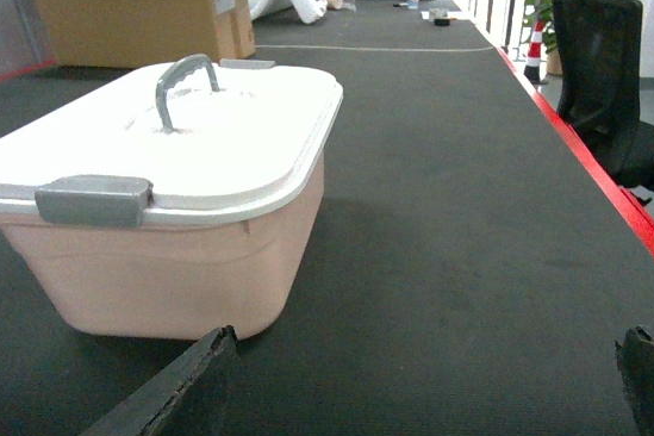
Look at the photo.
In the direction the gripper is pointing, how far off is the box at pixel [159, 259]?
1) 13.9 cm
2) 9.6 cm
3) 6.7 cm
4) 20.1 cm
4
Compared with the jaws, is the box at pixel [159, 259] on the left or the right?
1) right
2) left
2
